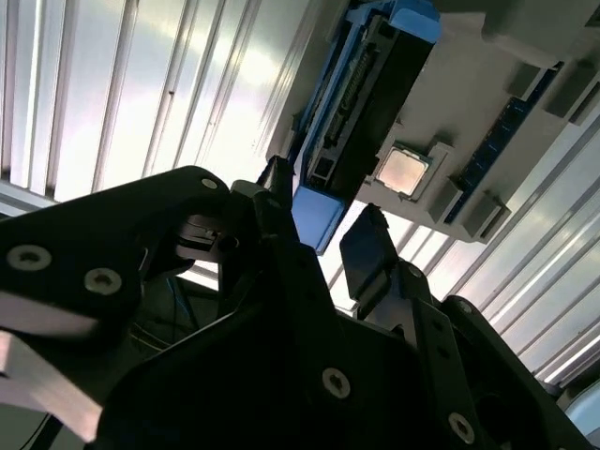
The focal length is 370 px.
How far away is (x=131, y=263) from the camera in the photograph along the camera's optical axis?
0.232ft

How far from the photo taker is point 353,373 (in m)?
0.07

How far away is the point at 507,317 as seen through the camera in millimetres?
397

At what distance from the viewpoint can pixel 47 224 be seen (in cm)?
7.1

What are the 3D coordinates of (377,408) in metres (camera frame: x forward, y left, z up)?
(0.072, -0.015, -0.036)

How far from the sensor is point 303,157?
0.17 m

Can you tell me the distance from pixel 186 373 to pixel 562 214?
0.38m

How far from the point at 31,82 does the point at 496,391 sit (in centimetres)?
36.5

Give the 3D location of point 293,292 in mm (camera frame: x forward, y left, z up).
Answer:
(80, 1, -15)

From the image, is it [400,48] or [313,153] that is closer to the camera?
[400,48]

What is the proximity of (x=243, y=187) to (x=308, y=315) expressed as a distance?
0.06 metres

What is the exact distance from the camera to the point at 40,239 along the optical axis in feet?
0.22

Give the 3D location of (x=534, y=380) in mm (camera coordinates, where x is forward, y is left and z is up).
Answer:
(95, -61, -41)

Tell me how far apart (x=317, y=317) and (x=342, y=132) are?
0.294 ft

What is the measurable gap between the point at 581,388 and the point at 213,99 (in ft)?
1.65

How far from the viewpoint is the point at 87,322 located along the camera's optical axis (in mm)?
59

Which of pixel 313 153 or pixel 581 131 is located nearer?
pixel 313 153

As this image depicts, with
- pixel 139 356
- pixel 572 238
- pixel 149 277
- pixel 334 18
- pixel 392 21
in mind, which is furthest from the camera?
pixel 572 238

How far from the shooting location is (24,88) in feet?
0.97

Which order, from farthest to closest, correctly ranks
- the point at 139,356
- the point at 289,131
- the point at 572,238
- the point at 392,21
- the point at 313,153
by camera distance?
1. the point at 572,238
2. the point at 289,131
3. the point at 313,153
4. the point at 392,21
5. the point at 139,356

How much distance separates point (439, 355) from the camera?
83 mm

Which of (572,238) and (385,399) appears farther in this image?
(572,238)

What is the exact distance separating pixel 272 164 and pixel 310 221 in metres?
0.03
